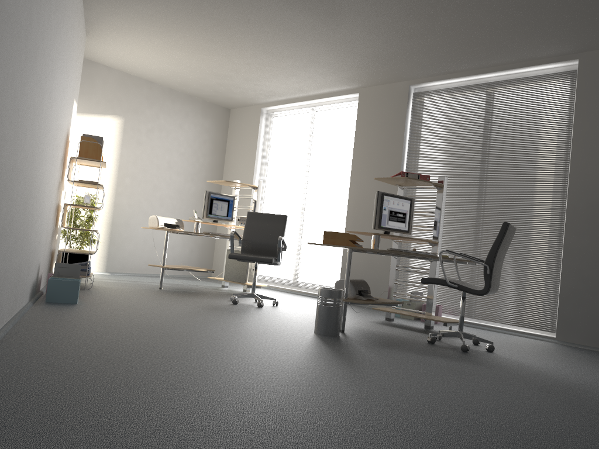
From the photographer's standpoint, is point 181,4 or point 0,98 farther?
point 181,4

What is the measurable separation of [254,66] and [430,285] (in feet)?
12.0

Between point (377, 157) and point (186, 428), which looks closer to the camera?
point (186, 428)

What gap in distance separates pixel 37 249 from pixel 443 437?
11.6 ft

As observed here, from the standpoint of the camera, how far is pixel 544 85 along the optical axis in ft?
18.5

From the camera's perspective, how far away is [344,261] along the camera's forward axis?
712cm

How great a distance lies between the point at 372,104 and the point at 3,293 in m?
5.35

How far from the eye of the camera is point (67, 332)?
10.5 ft

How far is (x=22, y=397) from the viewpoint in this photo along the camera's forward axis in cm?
194

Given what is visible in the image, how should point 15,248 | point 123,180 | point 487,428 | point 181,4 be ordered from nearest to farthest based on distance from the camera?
point 487,428 < point 15,248 < point 181,4 < point 123,180

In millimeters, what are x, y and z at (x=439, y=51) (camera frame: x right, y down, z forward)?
(1533, -1906, 5700)

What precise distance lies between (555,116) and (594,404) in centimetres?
365

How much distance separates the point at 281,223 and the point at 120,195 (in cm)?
298

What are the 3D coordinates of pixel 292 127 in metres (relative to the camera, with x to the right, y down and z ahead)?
(-0.12, -1.53, 8.17)

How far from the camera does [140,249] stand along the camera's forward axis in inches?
315

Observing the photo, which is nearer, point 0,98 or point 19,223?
point 0,98

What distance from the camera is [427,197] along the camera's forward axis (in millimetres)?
5443

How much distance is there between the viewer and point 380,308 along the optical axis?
5377 millimetres

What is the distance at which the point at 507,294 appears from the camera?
5662 millimetres

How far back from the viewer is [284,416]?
2049mm

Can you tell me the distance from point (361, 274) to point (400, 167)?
150 centimetres

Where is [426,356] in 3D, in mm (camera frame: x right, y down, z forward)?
(903, 940, 3680)

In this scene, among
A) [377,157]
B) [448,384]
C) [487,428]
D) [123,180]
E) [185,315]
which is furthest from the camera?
[123,180]
